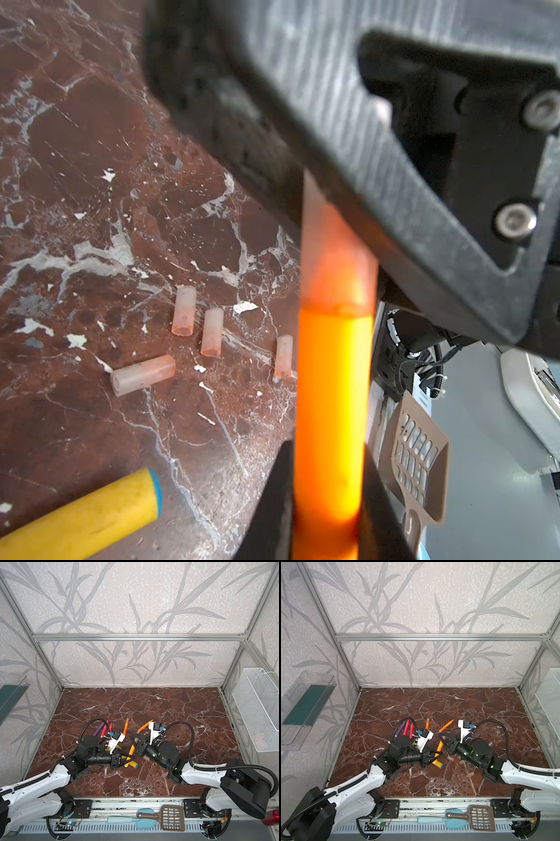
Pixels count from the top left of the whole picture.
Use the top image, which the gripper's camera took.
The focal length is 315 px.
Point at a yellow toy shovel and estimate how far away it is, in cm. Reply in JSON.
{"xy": [87, 518], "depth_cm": 14.7}
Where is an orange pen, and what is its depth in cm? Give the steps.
Location: (331, 412)
Edge pixels: (298, 369), (370, 371)
Span in pixels = √((370 − 298)² + (371 − 369)²) = 72 px
True span ≈ 1.5 cm
Distance = focal length × true span / span in pixels = 315 × 1.5 / 72 = 6.6 cm
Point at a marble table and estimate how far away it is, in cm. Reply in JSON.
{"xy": [0, 194], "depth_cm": 21.1}
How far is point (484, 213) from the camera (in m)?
0.067
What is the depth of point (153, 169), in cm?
30.9
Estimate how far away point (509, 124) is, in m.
0.065
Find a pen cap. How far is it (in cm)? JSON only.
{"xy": [334, 271], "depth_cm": 5.9}
